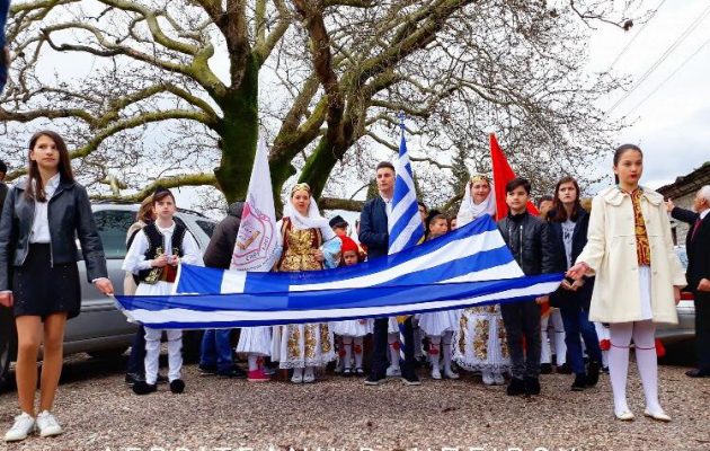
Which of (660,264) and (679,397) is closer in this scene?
(660,264)

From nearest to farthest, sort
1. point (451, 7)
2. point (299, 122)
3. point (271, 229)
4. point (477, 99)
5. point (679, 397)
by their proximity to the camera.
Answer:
point (679, 397), point (271, 229), point (451, 7), point (477, 99), point (299, 122)

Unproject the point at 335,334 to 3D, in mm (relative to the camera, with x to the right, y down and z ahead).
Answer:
(-229, 1261, 7285)

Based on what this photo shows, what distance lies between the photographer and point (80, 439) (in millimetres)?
4363

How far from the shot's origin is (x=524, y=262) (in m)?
5.91

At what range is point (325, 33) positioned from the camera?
9719 millimetres

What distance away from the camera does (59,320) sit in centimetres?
462

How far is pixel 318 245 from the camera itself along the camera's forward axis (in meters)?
6.87

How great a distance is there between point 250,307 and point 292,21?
20.9ft

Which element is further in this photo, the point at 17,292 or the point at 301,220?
the point at 301,220

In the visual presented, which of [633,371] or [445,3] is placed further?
[445,3]

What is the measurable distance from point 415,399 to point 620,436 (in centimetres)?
182

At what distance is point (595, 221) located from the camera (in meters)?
4.88

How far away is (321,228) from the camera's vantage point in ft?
22.7

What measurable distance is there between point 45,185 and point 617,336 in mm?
4481

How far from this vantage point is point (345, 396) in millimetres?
5695

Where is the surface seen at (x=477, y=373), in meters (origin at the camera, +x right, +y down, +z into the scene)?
(1.38, 1.67, 7.10)

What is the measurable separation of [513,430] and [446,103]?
876 cm

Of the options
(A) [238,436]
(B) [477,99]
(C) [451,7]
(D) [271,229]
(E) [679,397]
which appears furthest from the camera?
(B) [477,99]

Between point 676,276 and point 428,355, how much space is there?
11.1ft

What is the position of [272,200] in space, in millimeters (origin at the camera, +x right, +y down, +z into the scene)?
(-905, -277, 6867)

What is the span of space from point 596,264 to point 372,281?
6.17 ft

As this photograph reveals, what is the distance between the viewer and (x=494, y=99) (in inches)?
469
